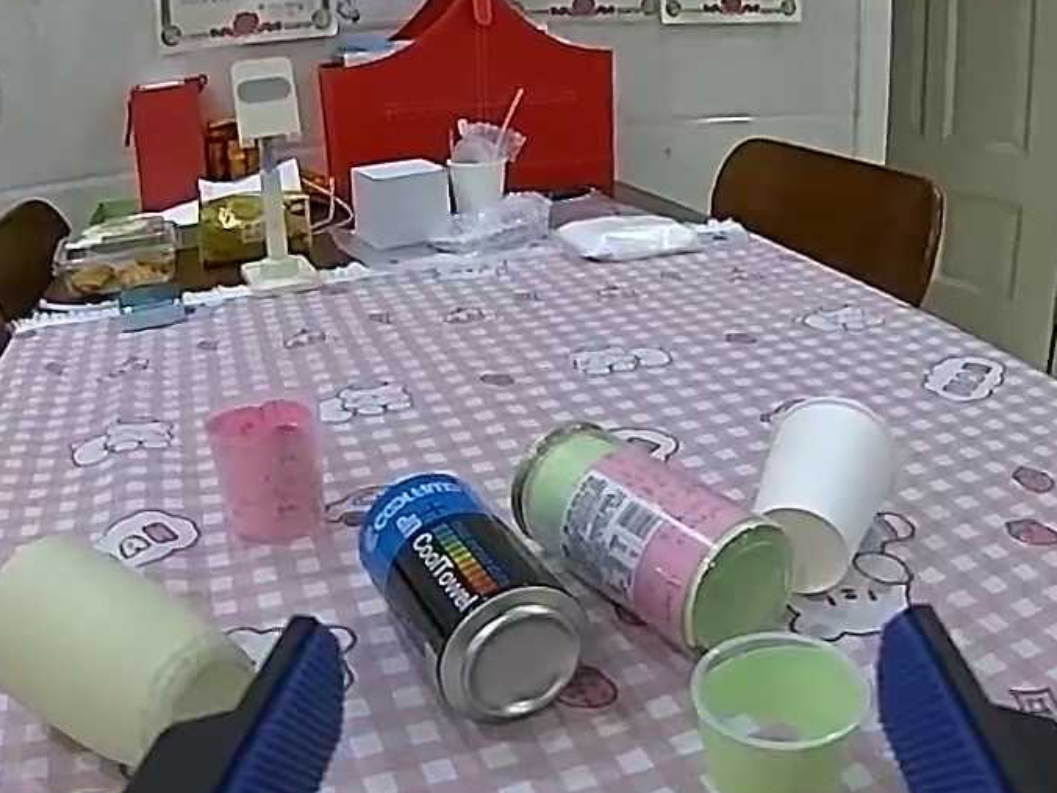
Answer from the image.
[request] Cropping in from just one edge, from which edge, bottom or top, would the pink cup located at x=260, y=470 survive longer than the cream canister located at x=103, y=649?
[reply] bottom
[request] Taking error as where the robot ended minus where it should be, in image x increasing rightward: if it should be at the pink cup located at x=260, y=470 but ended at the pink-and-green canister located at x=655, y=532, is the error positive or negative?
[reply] positive
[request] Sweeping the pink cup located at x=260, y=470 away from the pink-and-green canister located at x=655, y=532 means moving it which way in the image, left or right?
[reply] left
